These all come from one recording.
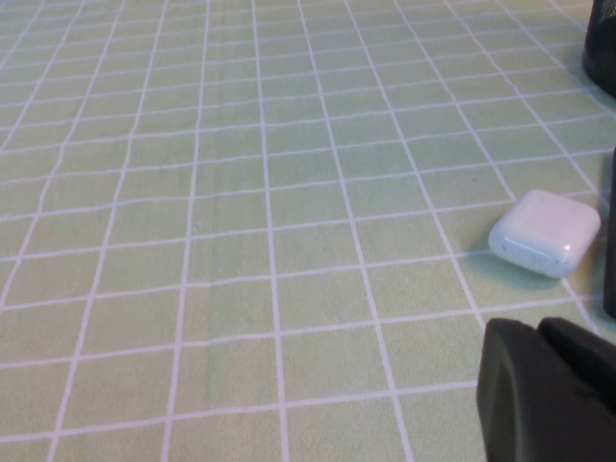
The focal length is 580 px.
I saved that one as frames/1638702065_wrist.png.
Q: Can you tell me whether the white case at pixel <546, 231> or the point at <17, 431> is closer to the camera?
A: the point at <17, 431>
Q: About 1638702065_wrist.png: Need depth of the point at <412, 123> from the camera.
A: ~41.4 cm
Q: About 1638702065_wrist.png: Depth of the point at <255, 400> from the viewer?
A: ~25.3 cm
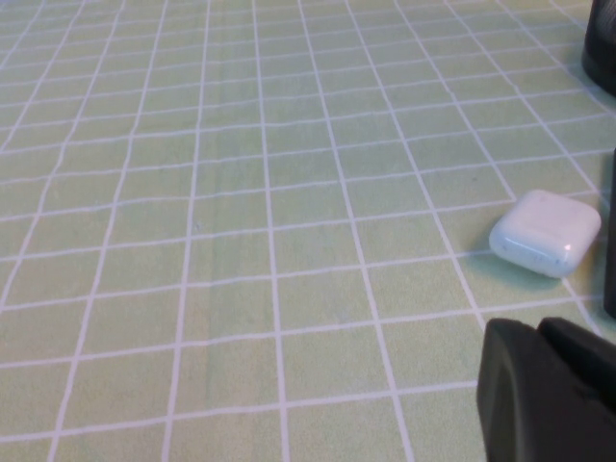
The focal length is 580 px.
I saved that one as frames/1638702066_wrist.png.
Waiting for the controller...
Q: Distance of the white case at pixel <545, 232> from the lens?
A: ~28.8 cm
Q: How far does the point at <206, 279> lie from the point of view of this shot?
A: ~31.1 cm
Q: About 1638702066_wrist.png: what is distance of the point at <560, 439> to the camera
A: ~6.9 cm
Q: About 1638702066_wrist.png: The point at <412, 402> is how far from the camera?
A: ~24.7 cm
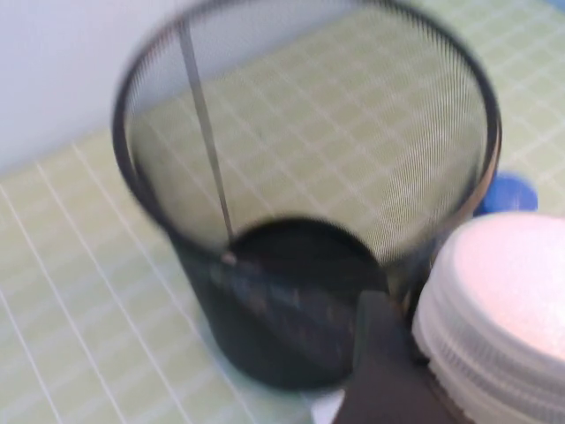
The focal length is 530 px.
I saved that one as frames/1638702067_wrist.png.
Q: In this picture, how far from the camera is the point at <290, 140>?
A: ~64.3 cm
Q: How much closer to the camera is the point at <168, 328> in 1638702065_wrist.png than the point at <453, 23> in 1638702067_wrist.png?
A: 46.9 cm
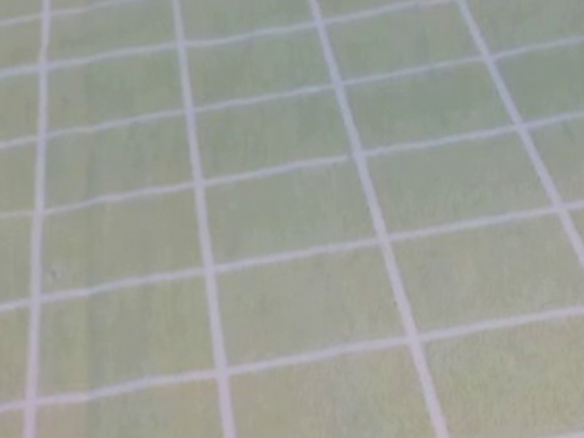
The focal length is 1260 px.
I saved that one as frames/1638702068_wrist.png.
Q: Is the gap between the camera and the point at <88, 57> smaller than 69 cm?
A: yes
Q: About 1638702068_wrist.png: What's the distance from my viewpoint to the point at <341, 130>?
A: ~38.2 cm
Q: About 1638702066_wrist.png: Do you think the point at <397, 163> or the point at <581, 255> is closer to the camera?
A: the point at <581, 255>
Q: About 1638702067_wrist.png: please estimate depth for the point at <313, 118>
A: ~66.2 cm
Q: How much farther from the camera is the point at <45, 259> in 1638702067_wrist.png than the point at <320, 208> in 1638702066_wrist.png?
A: 24.2 cm
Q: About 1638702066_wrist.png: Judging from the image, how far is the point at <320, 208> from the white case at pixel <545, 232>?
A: ~12.6 cm
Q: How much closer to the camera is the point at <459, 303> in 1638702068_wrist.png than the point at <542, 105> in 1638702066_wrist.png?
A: 9.9 cm
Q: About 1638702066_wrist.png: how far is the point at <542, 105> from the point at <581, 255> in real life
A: ~17.3 cm
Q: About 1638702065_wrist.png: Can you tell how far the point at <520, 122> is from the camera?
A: ~40.4 cm
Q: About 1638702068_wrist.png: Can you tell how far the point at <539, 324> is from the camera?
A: ~30.9 cm
